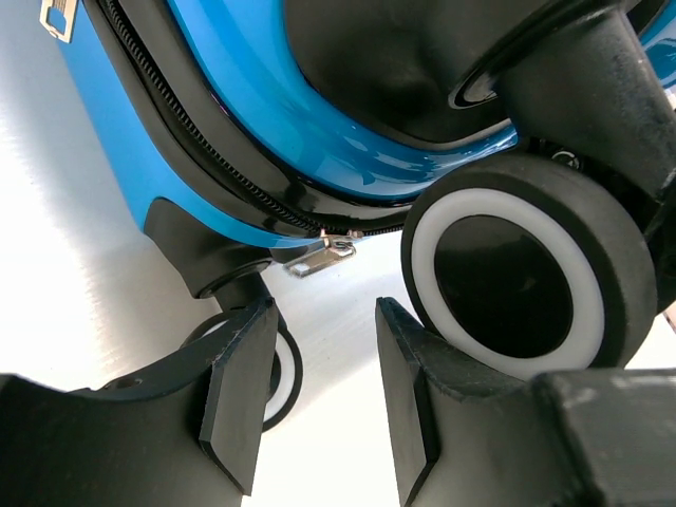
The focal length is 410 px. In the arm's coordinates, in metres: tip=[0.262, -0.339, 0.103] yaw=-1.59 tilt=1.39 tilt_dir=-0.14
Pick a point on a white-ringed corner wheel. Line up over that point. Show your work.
White-ringed corner wheel: at (518, 275)
Going straight down, the gripper lands at: (318, 303)
Error right in the picture ≈ -0.001 m
Error up in the picture ≈ -0.020 m, ignoring height (the point only appears above the landing spot because of the viewpoint)
Picture right, in the arm's axes = (cos(yaw), sin(yaw)) = (cos(-1.59), sin(-1.59)) = (-0.019, -1.000)
Picture up, in the arm's axes = (-sin(yaw), cos(yaw)) = (1.000, -0.019)
Move = error right · picture right + error up · picture up = -0.001 · (-0.019, -1.000) + (-0.020) · (1.000, -0.019) = (-0.020, 0.001) m
Goal = tip + move = (0.262, -0.339) + (-0.020, 0.001) = (0.242, -0.338) m
Length of the move = √((-0.020)² + 0.001²) = 0.02002 m
Lined up before the move (within 0.02 m)? 0.02002 ≥ 0.02, so no
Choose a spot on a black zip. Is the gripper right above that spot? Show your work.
Black zip: at (213, 155)
Going straight down, the gripper lands at: (318, 303)
Error right in the picture ≈ -0.051 m
Error up in the picture ≈ 0.027 m
Picture right, in the arm's axes = (cos(yaw), sin(yaw)) = (cos(-1.59), sin(-1.59)) = (-0.019, -1.000)
Picture up, in the arm's axes = (-sin(yaw), cos(yaw)) = (1.000, -0.019)
Move = error right · picture right + error up · picture up = -0.051 · (-0.019, -1.000) + 0.027 · (1.000, -0.019) = (0.028, 0.050) m
Goal = tip + move = (0.262, -0.339) + (0.028, 0.050) = (0.290, -0.289) m
Length of the move = √(0.028² + 0.050²) = 0.057 m
Lined up (within 0.02 m)? 0.057 ≥ 0.02, so no
